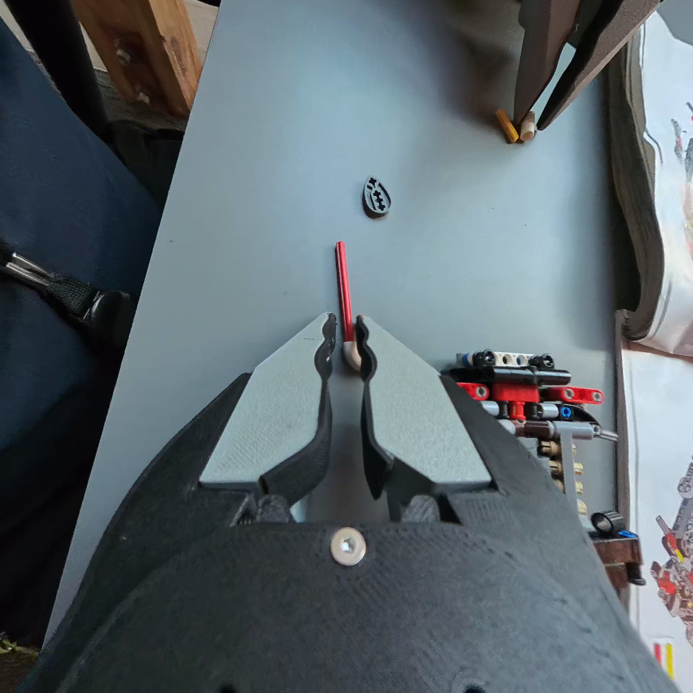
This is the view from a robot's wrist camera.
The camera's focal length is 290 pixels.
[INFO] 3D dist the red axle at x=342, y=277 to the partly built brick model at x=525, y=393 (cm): 10.5
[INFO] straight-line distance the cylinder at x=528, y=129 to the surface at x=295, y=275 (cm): 18.2
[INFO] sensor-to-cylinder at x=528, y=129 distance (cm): 18.9
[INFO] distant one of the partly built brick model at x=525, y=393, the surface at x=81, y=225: surface at x=81, y=225
